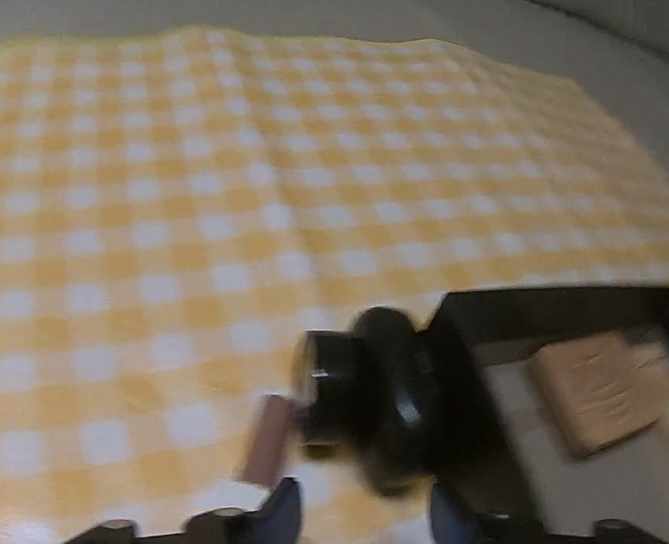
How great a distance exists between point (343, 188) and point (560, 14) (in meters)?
0.881

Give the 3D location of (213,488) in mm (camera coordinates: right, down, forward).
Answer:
(-51, 88, 196)

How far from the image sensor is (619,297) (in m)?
0.261

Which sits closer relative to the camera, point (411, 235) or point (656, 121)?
point (411, 235)

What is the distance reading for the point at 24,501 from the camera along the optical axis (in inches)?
6.44

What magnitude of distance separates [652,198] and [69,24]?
637 millimetres

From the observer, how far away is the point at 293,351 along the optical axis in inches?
9.96

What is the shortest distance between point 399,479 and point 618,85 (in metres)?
0.797

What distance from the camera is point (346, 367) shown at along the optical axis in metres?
0.201

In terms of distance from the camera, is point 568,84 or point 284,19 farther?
point 568,84

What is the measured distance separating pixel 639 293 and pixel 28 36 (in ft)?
1.798

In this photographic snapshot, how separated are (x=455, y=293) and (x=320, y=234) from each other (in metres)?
0.123

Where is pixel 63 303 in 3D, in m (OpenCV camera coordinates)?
(-0.137, 0.010, 0.235)

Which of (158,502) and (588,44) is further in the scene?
(588,44)

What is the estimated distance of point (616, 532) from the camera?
3.17 inches

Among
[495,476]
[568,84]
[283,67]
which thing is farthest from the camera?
[568,84]

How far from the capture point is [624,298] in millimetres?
264

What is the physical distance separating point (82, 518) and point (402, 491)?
14.0 centimetres

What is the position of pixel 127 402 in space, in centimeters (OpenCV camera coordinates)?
(-9.3, 5.5, 21.1)

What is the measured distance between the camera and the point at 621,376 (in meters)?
0.268

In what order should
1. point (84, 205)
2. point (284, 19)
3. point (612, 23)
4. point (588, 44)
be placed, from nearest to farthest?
point (84, 205)
point (284, 19)
point (588, 44)
point (612, 23)

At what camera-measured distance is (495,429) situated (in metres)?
0.176

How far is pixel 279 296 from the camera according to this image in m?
0.274
